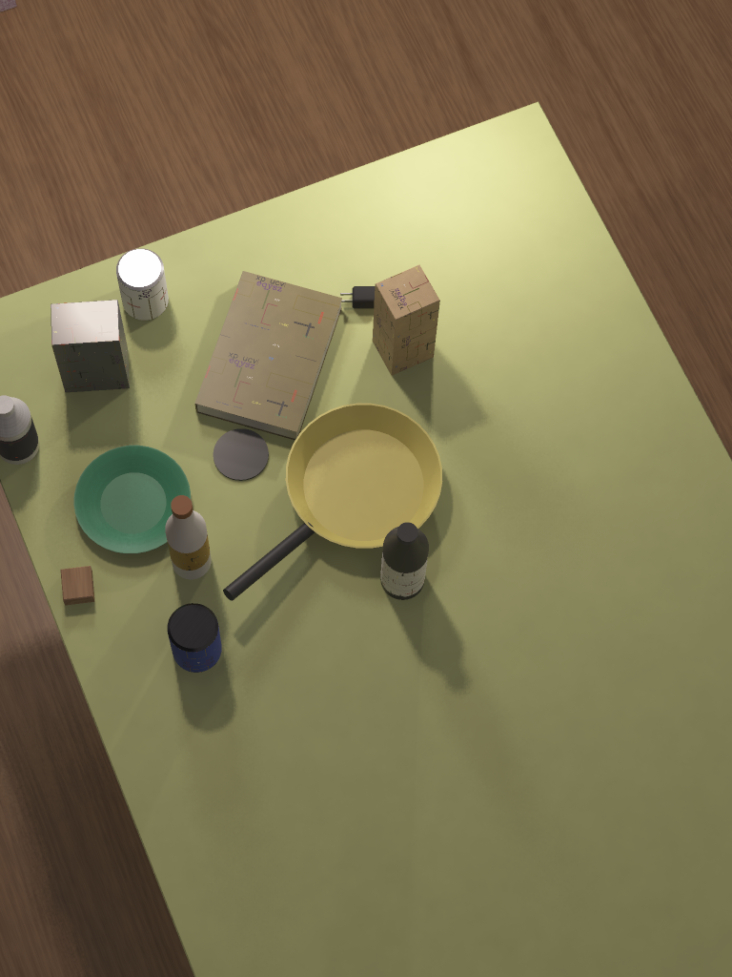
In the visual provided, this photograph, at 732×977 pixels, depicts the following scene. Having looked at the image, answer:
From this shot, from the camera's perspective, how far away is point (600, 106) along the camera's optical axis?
4274mm

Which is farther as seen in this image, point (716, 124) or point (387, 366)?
point (716, 124)

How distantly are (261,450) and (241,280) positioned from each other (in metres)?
0.286

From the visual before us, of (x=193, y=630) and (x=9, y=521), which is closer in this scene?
(x=193, y=630)

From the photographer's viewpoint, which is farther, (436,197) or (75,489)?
(436,197)

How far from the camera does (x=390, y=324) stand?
3036 mm

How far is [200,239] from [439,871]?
1093mm

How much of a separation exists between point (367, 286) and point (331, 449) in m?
0.280

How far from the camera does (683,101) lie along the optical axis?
14.049 feet

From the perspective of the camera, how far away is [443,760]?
9.651ft

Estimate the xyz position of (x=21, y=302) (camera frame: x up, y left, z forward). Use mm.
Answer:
(297, 551, 3209)

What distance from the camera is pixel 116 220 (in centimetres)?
414.7

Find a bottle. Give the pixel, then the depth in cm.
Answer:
(188, 540), 290.0 cm

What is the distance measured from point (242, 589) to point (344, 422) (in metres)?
0.331

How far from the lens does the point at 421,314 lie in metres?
3.019

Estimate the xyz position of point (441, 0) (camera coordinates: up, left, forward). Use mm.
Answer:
(1062, -165, 4367)

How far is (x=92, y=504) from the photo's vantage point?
10.081ft

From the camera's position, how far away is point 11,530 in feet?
12.754

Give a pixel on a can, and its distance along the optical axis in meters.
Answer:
(194, 637), 2.890 meters
